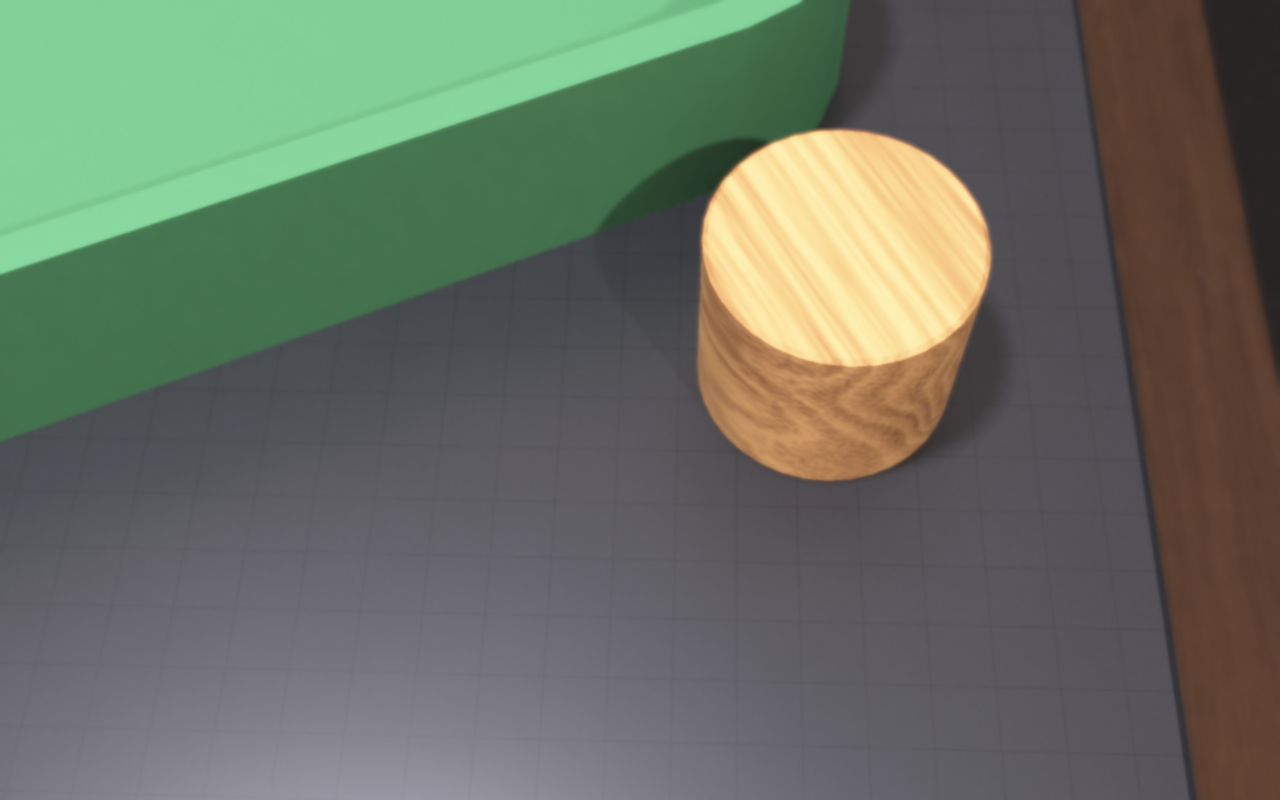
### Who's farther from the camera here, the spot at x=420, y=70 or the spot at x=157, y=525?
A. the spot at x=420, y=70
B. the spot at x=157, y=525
A. the spot at x=420, y=70

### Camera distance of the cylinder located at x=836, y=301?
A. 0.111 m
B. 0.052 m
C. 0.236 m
C. 0.236 m

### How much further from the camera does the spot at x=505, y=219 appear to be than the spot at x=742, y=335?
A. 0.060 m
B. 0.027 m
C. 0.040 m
C. 0.040 m

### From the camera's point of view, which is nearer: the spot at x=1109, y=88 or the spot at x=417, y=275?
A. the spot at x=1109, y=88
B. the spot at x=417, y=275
B. the spot at x=417, y=275

